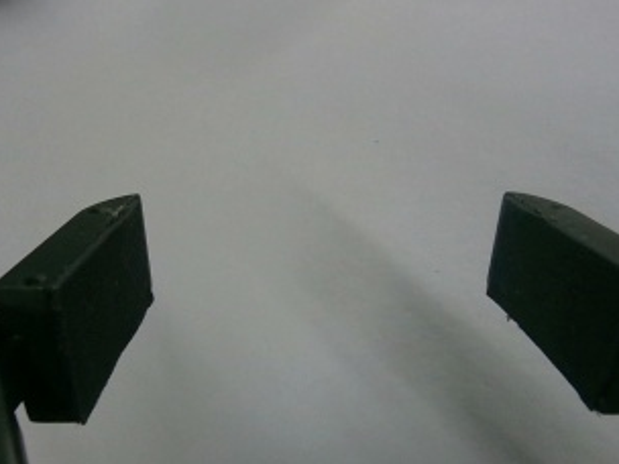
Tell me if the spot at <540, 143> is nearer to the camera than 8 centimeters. no
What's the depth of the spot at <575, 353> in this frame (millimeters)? 80 millimeters
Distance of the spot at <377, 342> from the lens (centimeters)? 13.9 centimeters
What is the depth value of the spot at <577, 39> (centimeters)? 17.7 centimeters
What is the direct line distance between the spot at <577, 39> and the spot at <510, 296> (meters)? 0.134 meters
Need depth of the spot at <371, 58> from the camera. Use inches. 7.8 inches
